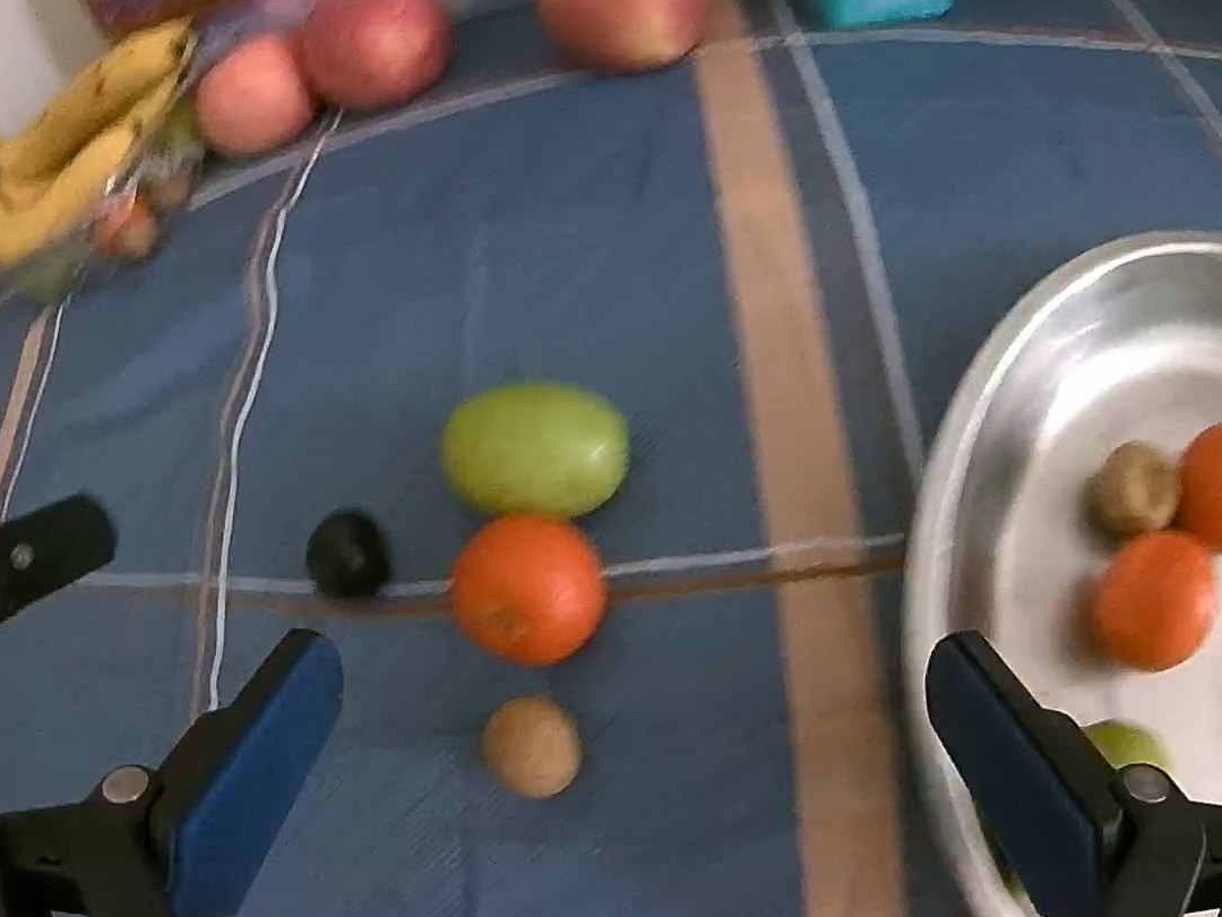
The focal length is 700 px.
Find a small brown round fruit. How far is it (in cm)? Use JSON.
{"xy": [528, 739], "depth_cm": 15.8}
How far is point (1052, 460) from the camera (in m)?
0.173
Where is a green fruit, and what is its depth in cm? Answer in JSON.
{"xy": [522, 448], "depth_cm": 17.9}
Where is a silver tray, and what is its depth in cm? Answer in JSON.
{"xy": [1170, 336], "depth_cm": 17.2}
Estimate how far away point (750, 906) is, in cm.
14.6
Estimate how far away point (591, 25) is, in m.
0.252
